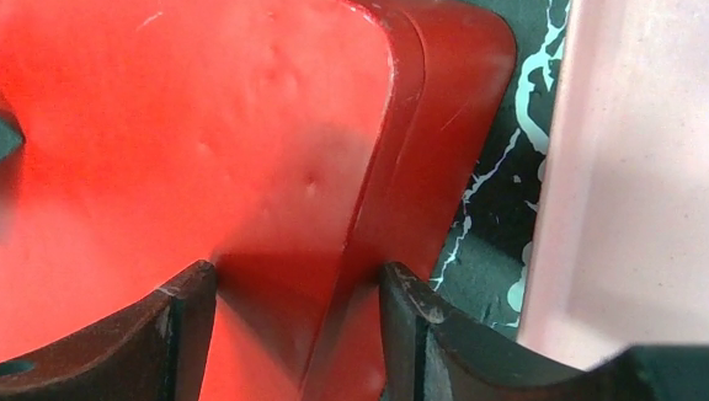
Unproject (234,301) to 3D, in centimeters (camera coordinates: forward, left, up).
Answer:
(14.2, 3.3, -2.8)

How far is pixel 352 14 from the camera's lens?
3.98 inches

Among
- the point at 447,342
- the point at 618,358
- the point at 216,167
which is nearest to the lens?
the point at 618,358

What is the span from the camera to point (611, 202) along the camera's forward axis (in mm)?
144

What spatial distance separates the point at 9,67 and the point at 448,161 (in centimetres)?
15.9

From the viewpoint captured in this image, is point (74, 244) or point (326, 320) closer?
point (326, 320)

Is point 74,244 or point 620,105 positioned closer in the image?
point 620,105

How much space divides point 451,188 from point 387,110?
0.057 m

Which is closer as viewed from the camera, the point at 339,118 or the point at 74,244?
the point at 339,118

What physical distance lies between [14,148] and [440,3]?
0.163 m

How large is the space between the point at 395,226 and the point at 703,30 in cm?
8.2

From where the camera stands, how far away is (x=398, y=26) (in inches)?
4.06

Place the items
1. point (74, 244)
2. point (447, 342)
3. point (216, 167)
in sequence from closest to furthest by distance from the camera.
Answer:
point (447, 342), point (216, 167), point (74, 244)

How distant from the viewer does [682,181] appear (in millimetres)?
134

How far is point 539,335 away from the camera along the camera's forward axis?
0.164m

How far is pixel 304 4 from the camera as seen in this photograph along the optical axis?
0.106 m

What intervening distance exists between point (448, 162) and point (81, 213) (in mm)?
126

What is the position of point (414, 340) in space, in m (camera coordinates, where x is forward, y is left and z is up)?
(0.094, -0.010, -0.025)

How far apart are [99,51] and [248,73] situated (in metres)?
0.060

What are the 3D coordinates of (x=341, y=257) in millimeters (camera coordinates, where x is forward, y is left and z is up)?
(119, 3, -13)

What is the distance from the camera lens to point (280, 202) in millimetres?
124

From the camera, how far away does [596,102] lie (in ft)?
0.460

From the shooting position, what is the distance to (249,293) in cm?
13.8
